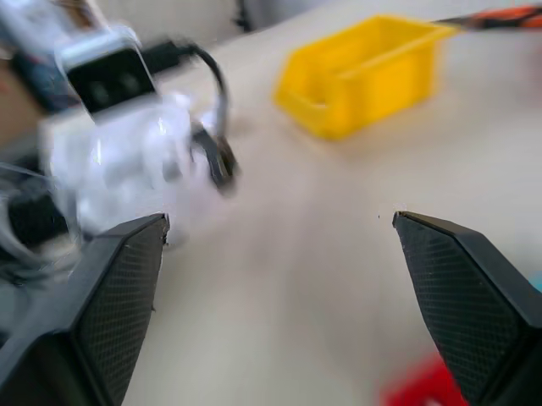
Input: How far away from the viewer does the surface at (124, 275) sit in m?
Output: About 0.071 meters.
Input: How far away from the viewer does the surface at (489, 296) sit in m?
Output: About 0.062 meters.
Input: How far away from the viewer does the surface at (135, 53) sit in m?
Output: About 0.182 meters.
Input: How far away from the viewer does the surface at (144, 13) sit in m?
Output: About 0.881 meters.
